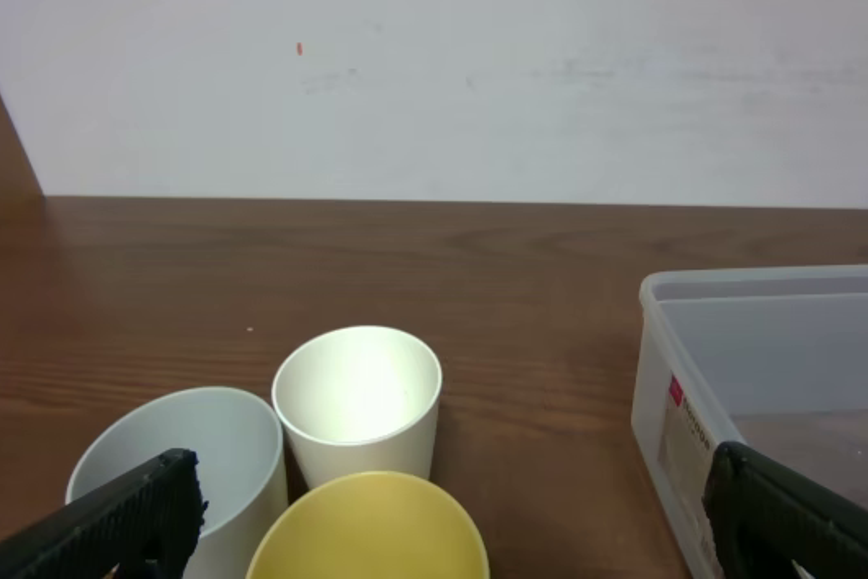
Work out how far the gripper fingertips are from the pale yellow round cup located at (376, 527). About 12.6 centimetres.
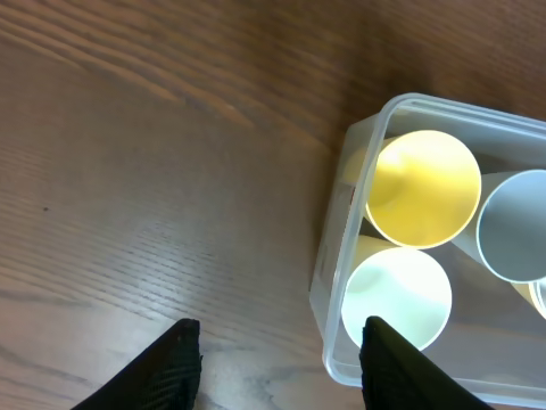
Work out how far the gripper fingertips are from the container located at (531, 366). About 40.0 centimetres.
